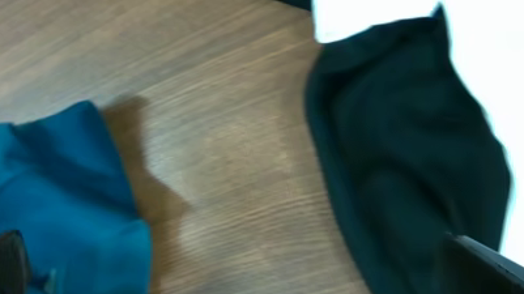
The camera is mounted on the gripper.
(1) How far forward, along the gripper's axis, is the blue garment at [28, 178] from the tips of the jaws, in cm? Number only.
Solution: 16.4
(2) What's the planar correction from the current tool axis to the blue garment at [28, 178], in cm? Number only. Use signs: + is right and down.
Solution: (-14.5, 9.6)
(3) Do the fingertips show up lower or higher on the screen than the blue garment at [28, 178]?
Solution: lower
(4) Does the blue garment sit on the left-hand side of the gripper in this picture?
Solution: yes
